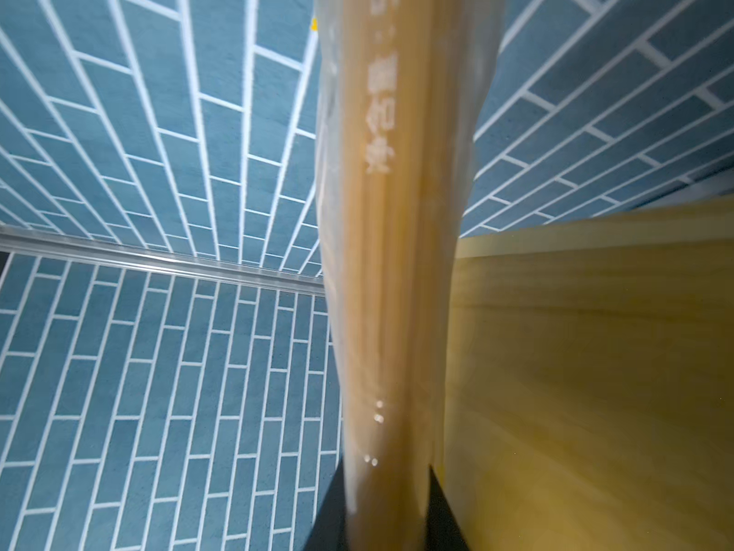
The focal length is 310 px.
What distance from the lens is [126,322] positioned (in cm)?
57.2

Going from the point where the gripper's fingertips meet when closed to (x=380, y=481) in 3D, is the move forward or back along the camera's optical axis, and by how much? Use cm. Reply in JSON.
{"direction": "back", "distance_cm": 3.5}

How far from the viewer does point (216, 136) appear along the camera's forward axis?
31.2 cm

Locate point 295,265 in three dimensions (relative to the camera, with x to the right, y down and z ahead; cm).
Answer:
(-14.6, -1.8, 63.6)

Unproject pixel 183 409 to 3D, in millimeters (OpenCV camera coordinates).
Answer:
(-336, 230, 570)

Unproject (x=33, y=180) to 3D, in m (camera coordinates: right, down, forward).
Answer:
(-0.420, -0.111, 0.402)

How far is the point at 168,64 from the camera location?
0.243 metres

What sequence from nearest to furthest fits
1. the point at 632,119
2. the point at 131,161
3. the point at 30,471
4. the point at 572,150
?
the point at 632,119 → the point at 572,150 → the point at 131,161 → the point at 30,471

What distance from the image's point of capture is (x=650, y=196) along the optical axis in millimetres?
392

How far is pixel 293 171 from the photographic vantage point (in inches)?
14.17

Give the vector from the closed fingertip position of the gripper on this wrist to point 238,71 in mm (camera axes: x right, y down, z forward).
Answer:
(-103, -200, 152)

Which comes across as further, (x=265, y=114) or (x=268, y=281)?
(x=268, y=281)

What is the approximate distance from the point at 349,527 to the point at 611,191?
0.475 meters

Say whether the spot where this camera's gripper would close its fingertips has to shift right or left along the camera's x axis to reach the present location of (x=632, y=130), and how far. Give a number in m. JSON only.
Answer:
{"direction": "right", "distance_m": 0.253}

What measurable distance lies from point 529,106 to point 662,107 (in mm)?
119

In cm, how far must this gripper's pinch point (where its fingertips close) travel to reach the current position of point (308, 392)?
60.6

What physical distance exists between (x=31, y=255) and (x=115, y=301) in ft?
0.465

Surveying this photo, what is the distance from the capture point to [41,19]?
0.218 metres

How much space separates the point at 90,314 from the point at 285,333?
33.7 cm

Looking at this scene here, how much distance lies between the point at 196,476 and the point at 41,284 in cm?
40.8

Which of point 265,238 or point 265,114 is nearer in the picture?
point 265,114

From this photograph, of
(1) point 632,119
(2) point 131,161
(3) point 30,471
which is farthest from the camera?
(3) point 30,471

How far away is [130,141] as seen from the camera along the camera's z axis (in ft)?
1.068

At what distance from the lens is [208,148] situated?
32.9cm

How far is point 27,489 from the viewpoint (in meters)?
0.472

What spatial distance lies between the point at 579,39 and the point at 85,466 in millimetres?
801

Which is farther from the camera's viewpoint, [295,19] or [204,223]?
[204,223]
